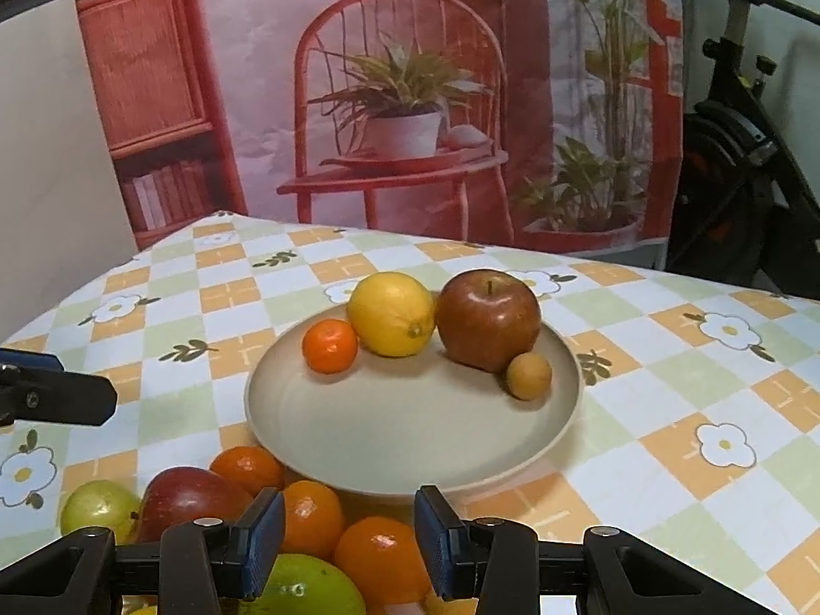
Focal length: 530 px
Operator: How wide does the red apple measure? Reply in plain English.
Robot: 0.066 m
Operator: What is the depth value of the red apple? Reply in plain English.
Robot: About 0.297 m.
Operator: Distance of the lemon near (392, 314) relative to the small tan fruit near (529, 376)? Reply in plain English.
Robot: Around 0.092 m.
Operator: Measure the straight-line distance from the red apple near (488, 320) to the beige plate near (410, 440). Reply in plain English.
Robot: It comes to 0.083 m.
